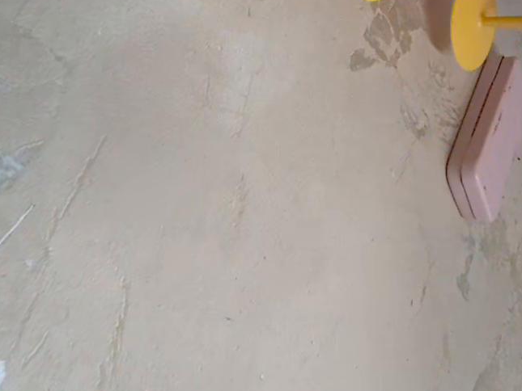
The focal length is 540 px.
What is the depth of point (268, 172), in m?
0.302
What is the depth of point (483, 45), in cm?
53.3
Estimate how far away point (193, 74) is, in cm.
26.2
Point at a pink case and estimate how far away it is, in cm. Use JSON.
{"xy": [485, 148], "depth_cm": 47.4}
